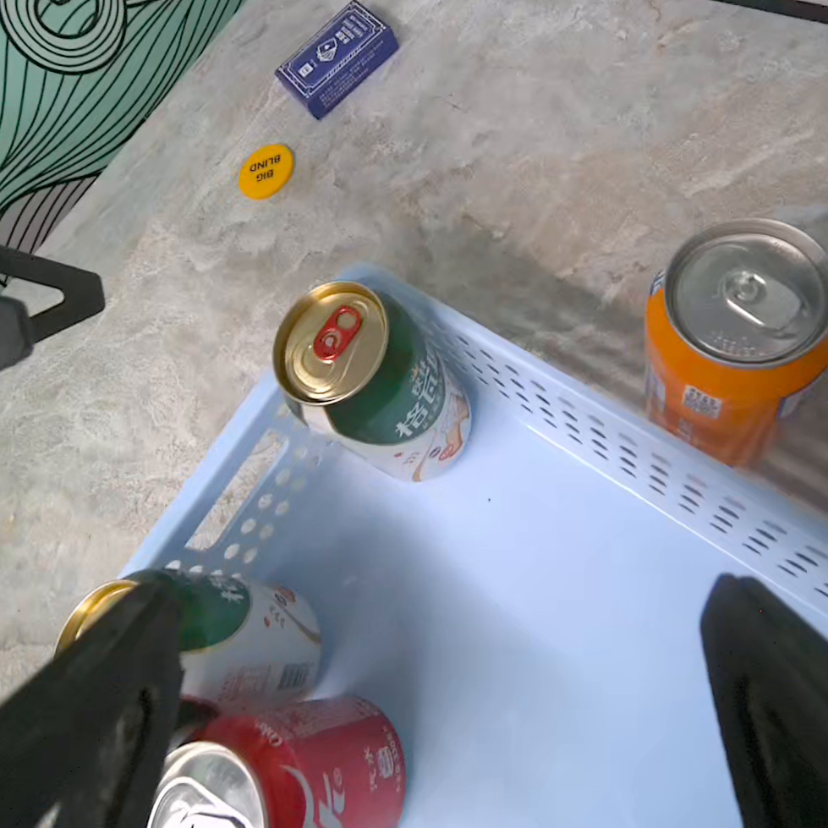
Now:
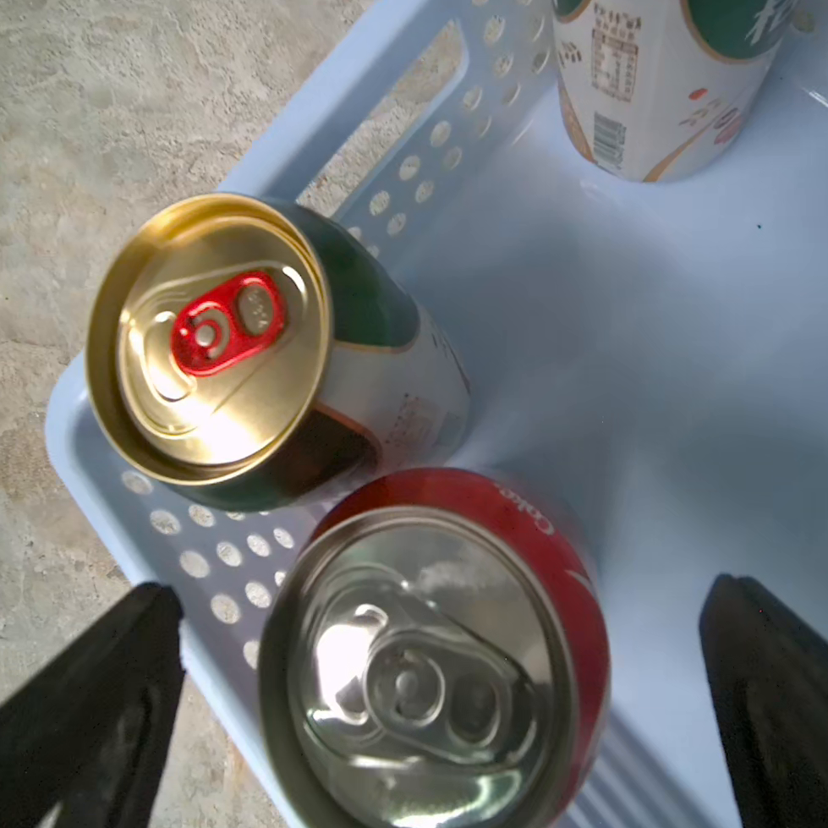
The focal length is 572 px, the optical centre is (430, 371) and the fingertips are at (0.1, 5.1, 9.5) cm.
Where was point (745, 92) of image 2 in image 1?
[436, 440]
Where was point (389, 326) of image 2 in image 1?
[211, 632]
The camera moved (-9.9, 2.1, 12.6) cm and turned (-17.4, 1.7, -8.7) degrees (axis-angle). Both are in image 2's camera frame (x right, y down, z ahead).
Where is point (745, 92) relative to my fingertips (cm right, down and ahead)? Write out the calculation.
In image 1: (436, 440)
Lens distortion: small
Without the rotation = (436, 440) rotated by (17.4, -1.7, 8.7) degrees = (422, 264)
Parallax in x = 422 − 745 = -323 px
Pixels from centre = 422 − 430 = -8 px
Depth = (focal length × move right − pixels from centre × move ahead) / parallax = (572 × (-9.9) − (-8) × 12.6) / (-323) = (-5662.8 − (-100.8)) / (-323) = -5562 / (-323) = 17.2 cm
Right of the camera ≈ 9.5 cm
Down from the camera ≈ -7.8 cm
From the fingertips = (right, down, depth) − fingertips = (9.5, -7.8, 17.2) − (0.1, 5.1, 9.5) = (9.4, -12.9, 7.7) cm
Between the fingers? no
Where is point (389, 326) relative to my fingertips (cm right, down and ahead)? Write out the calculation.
In image 1: (211, 632)
Lens distortion: small
Without the rotation = (211, 632) rotated by (17.4, -1.7, 8.7) degrees = (187, 411)
Parallax in x = 187 − 389 = -202 px
Pixels from centre = 187 − 430 = -243 px
Depth = (focal length × move right − pixels from centre × move ahead) / parallax = (572 × (-9.9) − (-243) × 12.6) / (-202) = (-5662.8 − (-3061.8)) / (-202) = -2601 / (-202) = 12.9 cm
Right of the camera = (x − centre x) × depth / focal length = (389 − 430) × 12.9 / 572 = -0.9 cm
Down from the camera = (y − centre y) × depth / focal length = (326 − 371) × 12.9 / 572 = -1.0 cm
From the fingertips = (right, down, depth) − fingertips = (-0.9, -1.0, 12.9) − (0.1, 5.1, 9.5) = (-1.0, -6.1, 3.4) cm
Between the fingers? no
